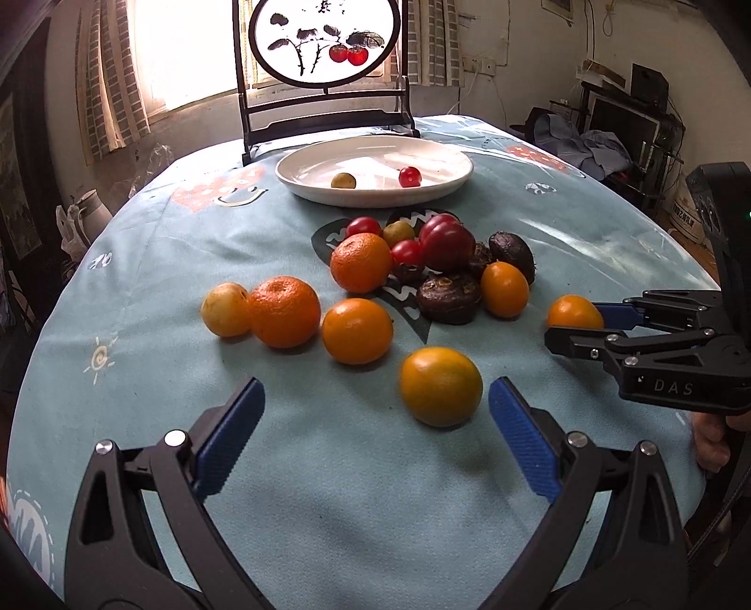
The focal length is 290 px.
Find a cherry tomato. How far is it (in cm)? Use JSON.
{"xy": [361, 225], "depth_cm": 23.6}
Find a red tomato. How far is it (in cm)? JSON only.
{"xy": [337, 54], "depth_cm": 41.9}
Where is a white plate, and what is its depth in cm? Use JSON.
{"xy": [374, 159], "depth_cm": 41.3}
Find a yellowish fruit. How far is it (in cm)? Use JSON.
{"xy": [439, 382], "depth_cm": 12.3}
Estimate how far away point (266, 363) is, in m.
0.165
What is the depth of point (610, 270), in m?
0.216
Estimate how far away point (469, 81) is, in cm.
101.4
